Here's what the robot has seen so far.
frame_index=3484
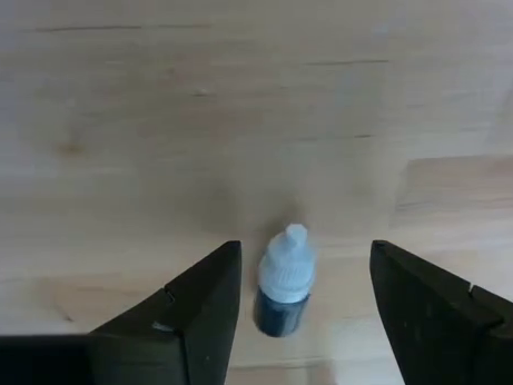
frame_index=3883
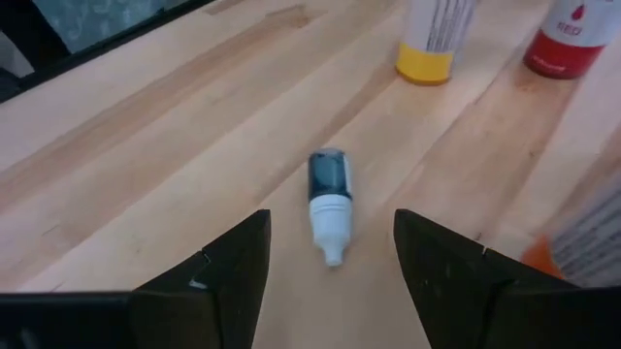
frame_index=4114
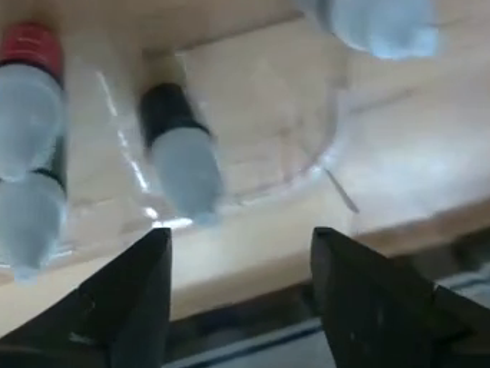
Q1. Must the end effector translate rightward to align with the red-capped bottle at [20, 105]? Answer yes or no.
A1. No

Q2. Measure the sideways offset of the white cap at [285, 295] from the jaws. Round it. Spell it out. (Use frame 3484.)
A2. Left by one centimetre

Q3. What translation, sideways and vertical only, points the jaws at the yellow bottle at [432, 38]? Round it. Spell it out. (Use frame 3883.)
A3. Right by six centimetres, then up by six centimetres

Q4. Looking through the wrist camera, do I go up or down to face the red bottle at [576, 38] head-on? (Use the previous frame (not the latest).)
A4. Up

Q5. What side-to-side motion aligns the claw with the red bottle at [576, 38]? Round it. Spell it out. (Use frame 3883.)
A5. Right by thirteen centimetres

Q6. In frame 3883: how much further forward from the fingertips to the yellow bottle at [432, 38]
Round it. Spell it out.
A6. Nine centimetres

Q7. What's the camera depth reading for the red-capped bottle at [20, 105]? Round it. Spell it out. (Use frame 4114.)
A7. Nine centimetres

